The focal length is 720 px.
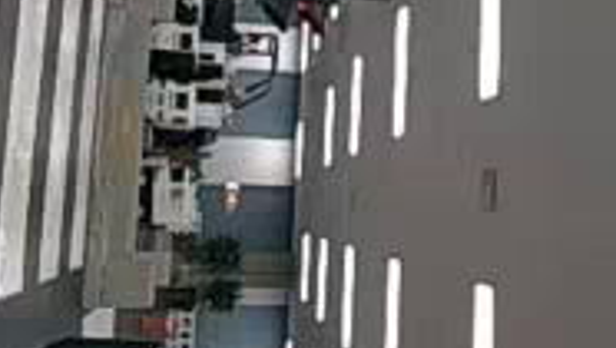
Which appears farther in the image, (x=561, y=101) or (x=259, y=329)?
(x=259, y=329)

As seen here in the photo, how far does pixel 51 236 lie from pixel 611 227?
3694mm

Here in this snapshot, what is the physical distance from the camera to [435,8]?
226.50 inches

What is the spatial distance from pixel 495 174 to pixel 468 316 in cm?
100.3

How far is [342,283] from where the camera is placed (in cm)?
921.3

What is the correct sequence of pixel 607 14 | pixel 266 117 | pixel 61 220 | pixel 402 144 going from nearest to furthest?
pixel 607 14 < pixel 61 220 < pixel 402 144 < pixel 266 117

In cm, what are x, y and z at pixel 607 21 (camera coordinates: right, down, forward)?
(131.9, -67.1, 298.0)

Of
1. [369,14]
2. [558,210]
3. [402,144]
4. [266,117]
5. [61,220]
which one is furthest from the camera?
[266,117]

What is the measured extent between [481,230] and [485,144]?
548mm

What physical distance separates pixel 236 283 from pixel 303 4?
816.2 cm

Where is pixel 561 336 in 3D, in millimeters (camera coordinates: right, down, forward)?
(1212, 781, 3344)

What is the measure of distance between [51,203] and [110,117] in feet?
6.75

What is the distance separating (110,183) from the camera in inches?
275.33

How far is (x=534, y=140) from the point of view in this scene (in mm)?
3714

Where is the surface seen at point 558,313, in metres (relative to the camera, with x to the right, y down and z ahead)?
(1.210, 0.678, 3.380)

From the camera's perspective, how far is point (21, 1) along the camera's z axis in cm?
400.7

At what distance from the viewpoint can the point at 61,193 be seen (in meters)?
5.33

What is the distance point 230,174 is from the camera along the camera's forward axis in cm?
1384.7

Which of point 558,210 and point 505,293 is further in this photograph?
point 505,293

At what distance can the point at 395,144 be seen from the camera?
683.5cm

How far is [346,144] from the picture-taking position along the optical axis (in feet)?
31.45

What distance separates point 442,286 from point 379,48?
11.143 ft

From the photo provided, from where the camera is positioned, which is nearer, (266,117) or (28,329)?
(28,329)
